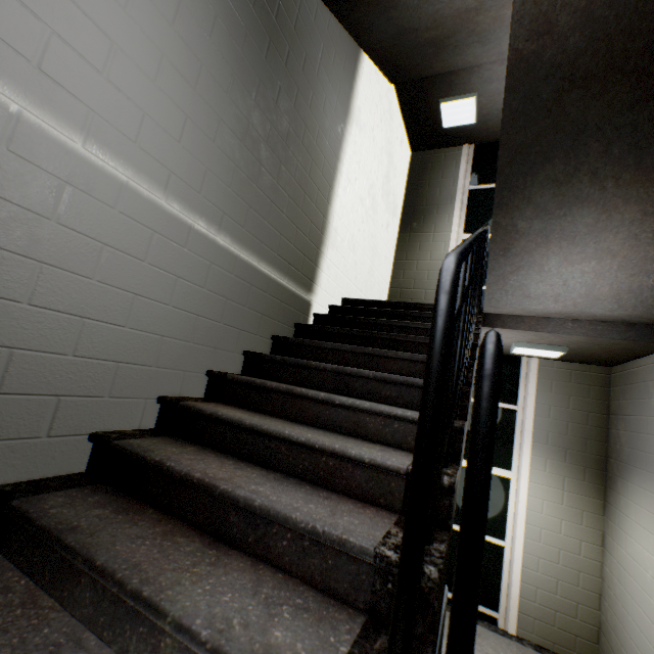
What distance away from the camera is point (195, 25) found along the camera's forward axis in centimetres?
175

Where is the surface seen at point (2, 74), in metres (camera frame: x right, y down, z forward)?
(-1.10, -0.85, 1.10)

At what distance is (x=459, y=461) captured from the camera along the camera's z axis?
1406mm

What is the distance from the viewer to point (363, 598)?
2.96 feet

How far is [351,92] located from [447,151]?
289 cm

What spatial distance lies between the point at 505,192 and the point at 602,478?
3783mm

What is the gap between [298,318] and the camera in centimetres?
300

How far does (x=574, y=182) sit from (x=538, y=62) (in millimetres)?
761

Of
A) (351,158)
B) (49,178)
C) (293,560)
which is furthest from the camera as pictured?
(351,158)

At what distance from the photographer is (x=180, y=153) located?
174 centimetres

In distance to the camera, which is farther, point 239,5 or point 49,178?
point 239,5

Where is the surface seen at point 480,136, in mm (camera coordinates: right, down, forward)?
(2510, -3110, 5336)

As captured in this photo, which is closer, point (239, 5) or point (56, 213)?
point (56, 213)

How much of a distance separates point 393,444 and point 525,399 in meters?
3.80

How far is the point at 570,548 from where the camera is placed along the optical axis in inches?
153

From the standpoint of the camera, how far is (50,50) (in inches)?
47.7

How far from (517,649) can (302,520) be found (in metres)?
4.60

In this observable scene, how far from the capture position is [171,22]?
1621mm

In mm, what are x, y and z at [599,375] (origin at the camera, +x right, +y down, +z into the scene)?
(3452, 615, 4145)

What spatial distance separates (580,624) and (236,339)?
5016 mm

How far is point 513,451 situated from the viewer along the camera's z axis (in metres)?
4.46

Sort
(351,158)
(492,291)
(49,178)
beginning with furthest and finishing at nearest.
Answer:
(351,158) → (492,291) → (49,178)
